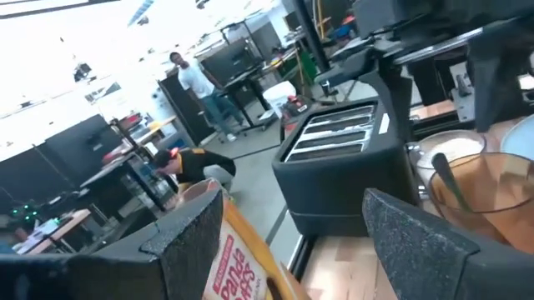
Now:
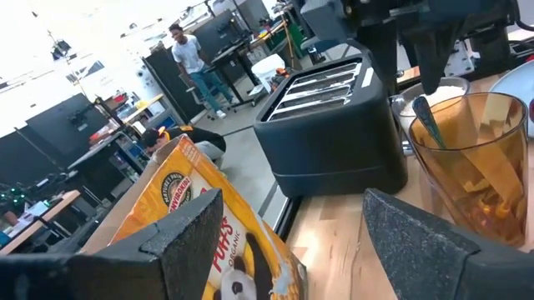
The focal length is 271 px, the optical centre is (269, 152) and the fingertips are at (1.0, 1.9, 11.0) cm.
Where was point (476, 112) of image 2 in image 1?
[494, 169]
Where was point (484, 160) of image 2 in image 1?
[505, 224]
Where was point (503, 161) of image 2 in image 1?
[525, 225]
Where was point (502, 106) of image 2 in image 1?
[520, 167]
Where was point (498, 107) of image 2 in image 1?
[516, 168]
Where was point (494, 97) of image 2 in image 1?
[512, 160]
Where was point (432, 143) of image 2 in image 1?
[452, 199]
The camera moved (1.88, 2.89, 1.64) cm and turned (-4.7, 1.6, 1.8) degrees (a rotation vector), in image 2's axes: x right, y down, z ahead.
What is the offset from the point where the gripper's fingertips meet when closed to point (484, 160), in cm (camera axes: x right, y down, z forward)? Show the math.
Same point in image 1: (505, 224)
Lens distortion: small
With the camera's turn undone = (505, 224) rotated by (4.7, -1.6, -1.8) degrees = (490, 192)
Parallax in y = 192 − 160 = 32 px
Pixels from centre = 192 − 152 = 40 px
Depth = (focal length × move down − pixels from centre × move ahead) / parallax = (271 × 2.89 − 40 × 1.64) / 32 = (783.19 − 65.6) / 32 = 717.59 / 32 = 22.4 cm
Right of the camera ≈ 18.0 cm
Down from the camera ≈ 0.7 cm
Offset = (right, down, depth) − fingertips = (18.0, 0.7, 22.4) − (1.0, 1.9, 11.0) = (17.0, -1.2, 11.4) cm
Between the fingers? no
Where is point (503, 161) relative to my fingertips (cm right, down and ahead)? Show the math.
Same point in image 1: (525, 225)
Lens distortion: small
With the camera's turn undone = (525, 225) rotated by (4.7, -1.6, -1.8) degrees = (509, 193)
Parallax in y = 193 − 161 = 32 px
Pixels from centre = 193 − 152 = 41 px
Depth = (focal length × move down − pixels from centre × move ahead) / parallax = (271 × 2.89 − 41 × 1.64) / 32 = (783.19 − 67.24) / 32 = 715.95 / 32 = 22.4 cm
Right of the camera ≈ 19.6 cm
Down from the camera ≈ 0.7 cm
Offset = (right, down, depth) − fingertips = (19.6, 0.7, 22.4) − (1.0, 1.9, 11.0) = (18.6, -1.2, 11.4) cm
Between the fingers? no
